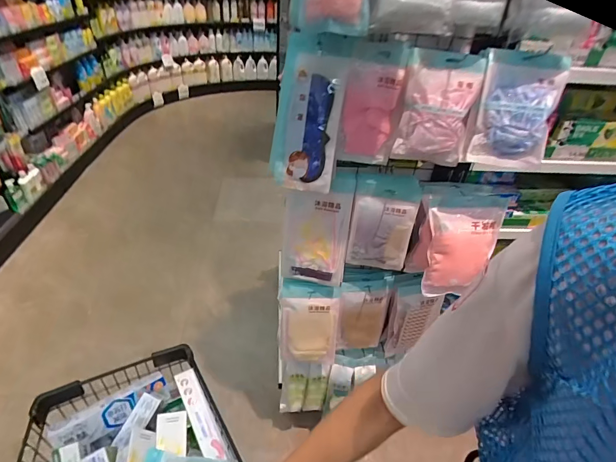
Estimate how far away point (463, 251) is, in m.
0.763
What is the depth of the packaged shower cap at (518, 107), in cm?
61.5
